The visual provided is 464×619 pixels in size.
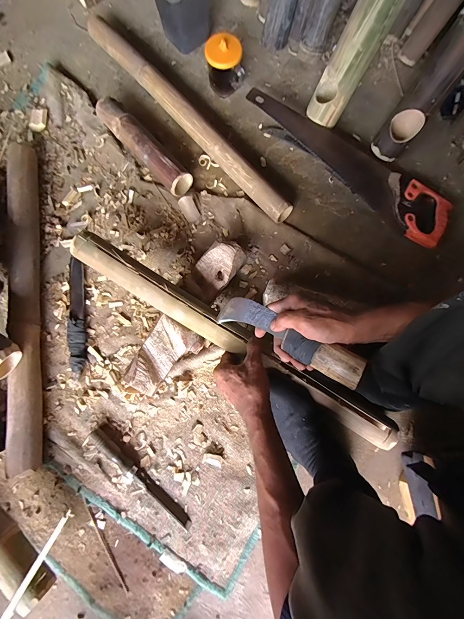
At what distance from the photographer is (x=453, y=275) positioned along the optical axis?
590mm

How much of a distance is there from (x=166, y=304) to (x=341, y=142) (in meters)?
0.508

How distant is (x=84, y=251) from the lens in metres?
0.498

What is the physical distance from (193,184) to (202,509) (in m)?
0.655

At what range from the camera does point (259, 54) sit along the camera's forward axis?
0.692 m

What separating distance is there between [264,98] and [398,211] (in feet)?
1.236

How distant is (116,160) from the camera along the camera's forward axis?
2.104ft

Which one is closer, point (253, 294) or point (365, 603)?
point (365, 603)

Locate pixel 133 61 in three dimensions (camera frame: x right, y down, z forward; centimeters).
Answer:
(-22.1, -55.4, 63.7)

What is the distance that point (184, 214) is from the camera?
2.041 ft

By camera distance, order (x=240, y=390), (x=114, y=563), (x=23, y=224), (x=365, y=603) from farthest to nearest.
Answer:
(x=23, y=224) → (x=114, y=563) → (x=240, y=390) → (x=365, y=603)

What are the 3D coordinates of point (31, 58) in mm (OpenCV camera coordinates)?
(-488, -612, 695)

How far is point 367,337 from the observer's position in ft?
1.231

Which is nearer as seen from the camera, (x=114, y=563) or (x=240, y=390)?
(x=240, y=390)

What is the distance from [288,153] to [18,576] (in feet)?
2.973

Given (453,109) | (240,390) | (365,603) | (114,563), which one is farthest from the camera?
(453,109)

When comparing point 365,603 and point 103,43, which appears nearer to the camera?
point 365,603

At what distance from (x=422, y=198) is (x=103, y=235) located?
2.221ft

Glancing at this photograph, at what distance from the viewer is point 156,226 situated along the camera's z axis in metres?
0.617

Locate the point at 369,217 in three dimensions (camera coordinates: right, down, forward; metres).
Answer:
(0.294, -0.197, 0.609)

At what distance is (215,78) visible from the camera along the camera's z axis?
0.638m

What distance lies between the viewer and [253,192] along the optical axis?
23.60 inches

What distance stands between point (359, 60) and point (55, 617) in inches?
44.07
